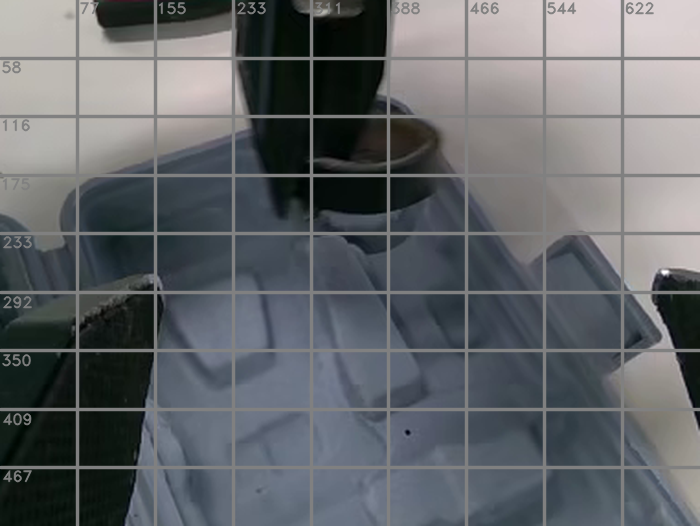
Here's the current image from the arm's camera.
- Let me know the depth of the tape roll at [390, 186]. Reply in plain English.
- It's roughly 0.177 m from the lens.
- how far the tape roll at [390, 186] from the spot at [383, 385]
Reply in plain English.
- ~0.058 m
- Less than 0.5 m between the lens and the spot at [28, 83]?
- yes
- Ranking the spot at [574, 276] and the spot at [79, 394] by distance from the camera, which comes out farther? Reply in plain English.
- The spot at [574, 276] is the more distant one.
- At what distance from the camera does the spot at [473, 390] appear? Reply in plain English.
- Roughly 0.207 m.
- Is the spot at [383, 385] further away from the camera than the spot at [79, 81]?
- no
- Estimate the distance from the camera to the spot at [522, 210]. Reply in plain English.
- The depth is 0.245 m.
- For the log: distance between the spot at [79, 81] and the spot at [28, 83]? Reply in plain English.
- Roughly 0.018 m.
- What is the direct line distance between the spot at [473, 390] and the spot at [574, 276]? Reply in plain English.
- Looks like 0.045 m.
